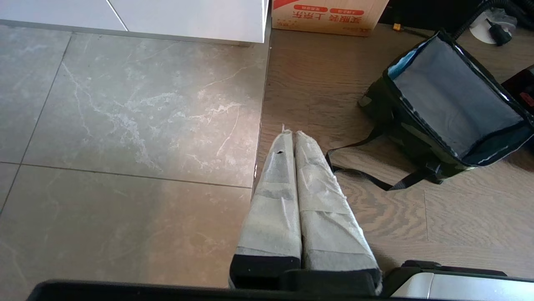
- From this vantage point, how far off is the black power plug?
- 0.826 m.
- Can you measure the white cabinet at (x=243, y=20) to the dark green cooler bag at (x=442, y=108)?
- They're about 0.590 m apart.
